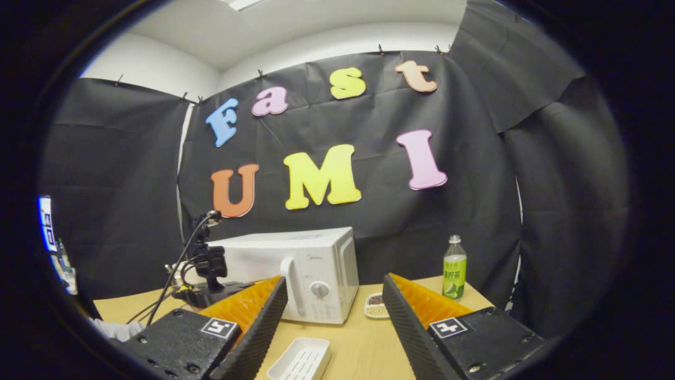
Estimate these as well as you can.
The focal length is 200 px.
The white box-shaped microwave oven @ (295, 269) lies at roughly 39.2 cm from the camera.
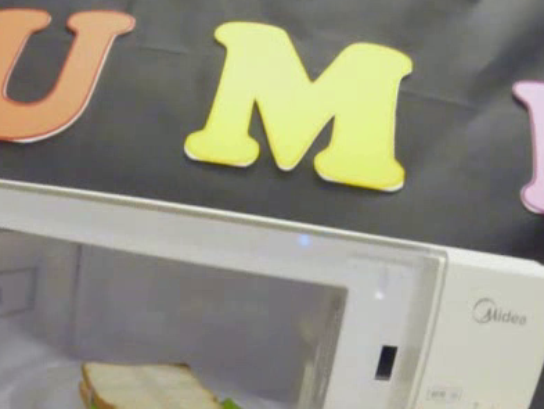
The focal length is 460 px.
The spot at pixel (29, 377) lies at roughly 35.5 cm from the camera.
